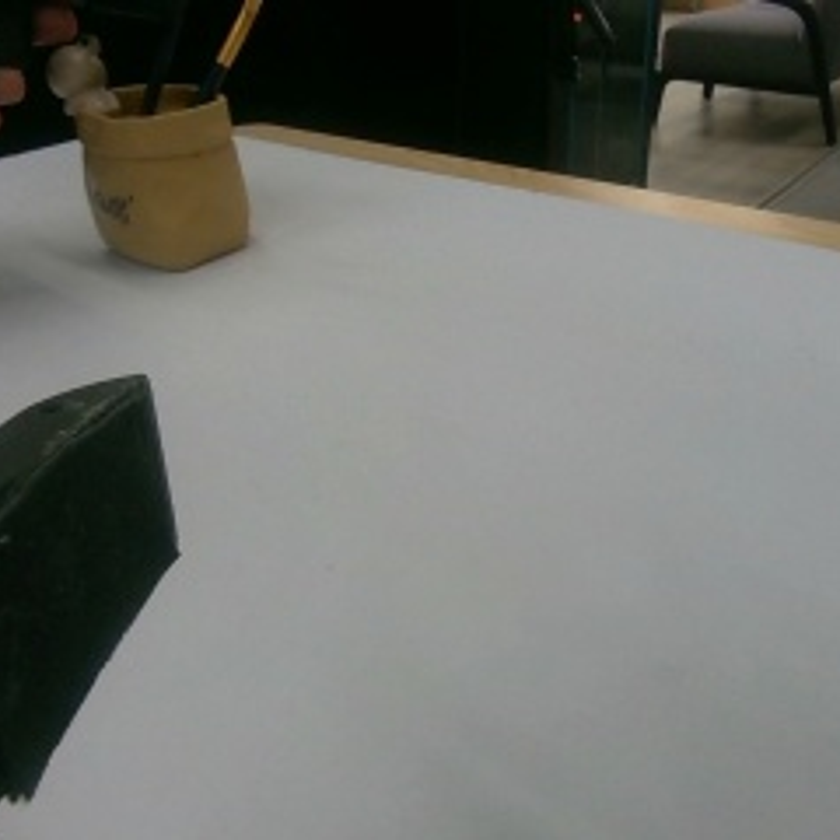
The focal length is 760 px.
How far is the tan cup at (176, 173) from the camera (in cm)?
38.0
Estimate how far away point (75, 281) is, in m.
0.39
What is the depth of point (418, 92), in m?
1.44
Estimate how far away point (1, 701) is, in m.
0.06
